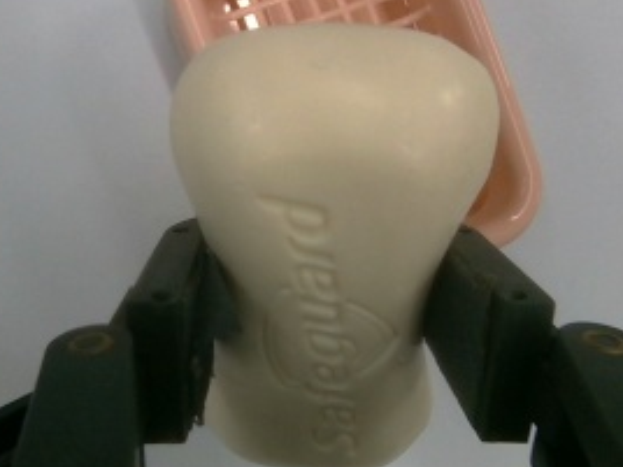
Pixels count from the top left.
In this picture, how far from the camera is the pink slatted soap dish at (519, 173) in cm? 15.9 centimetres
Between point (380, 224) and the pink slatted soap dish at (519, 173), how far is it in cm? 9.8 centimetres
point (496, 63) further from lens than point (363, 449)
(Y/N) Y
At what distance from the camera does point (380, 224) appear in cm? 7.8 centimetres
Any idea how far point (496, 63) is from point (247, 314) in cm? 12.6 centimetres
